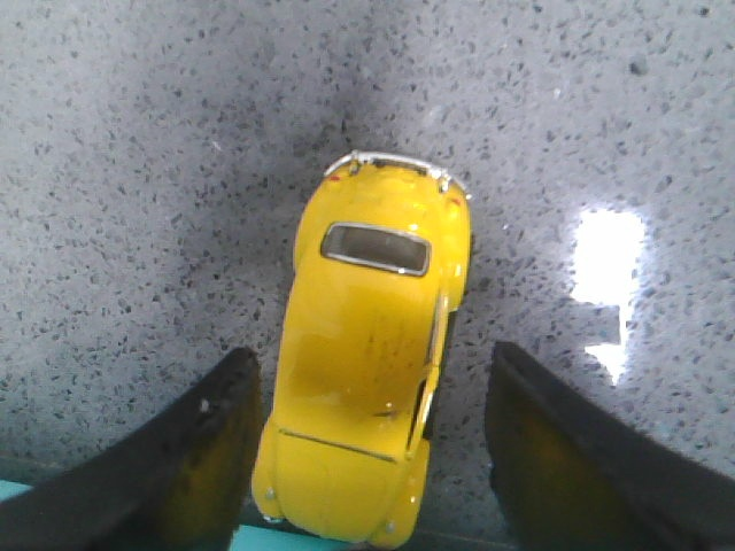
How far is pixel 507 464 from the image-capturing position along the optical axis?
0.328 feet

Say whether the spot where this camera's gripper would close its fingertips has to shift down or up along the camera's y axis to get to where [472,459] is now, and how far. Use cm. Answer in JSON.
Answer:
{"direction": "down", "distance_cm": 2.8}

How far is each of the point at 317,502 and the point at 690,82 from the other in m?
0.144

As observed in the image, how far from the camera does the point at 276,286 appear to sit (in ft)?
0.554

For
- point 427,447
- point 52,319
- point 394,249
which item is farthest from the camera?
point 52,319

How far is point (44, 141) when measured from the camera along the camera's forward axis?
17.4 cm

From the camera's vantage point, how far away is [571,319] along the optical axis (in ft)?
0.516

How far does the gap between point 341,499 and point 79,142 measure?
12.8 cm

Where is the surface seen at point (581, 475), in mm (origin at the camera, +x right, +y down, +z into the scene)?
(26, 27, 70)

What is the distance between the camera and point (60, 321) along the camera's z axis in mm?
180

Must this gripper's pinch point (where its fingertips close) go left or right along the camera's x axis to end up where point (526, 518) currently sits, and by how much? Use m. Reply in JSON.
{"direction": "right", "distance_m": 0.026}

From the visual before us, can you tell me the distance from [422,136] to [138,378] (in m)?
0.114

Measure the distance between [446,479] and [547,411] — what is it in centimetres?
9.4

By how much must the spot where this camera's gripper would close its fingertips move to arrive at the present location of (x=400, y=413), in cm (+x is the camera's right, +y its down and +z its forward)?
(0.8, 0.6, 2.0)

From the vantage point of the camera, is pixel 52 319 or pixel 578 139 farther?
pixel 52 319

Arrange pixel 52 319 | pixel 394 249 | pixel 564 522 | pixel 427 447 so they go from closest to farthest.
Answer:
pixel 564 522 → pixel 394 249 → pixel 427 447 → pixel 52 319

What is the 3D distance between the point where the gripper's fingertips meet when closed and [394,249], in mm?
38

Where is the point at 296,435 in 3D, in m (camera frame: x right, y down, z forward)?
(-0.018, 0.046, 0.142)

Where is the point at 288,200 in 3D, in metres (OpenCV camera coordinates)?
(-0.023, -0.015, 0.165)

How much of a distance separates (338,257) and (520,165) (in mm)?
58

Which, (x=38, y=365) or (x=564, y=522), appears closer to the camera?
(x=564, y=522)

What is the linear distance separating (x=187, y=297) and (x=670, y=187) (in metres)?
0.139

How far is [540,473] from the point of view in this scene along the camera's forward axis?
0.278 feet

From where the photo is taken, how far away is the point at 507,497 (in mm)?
102

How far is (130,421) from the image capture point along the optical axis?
0.180 metres

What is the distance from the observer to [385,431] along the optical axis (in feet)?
0.452
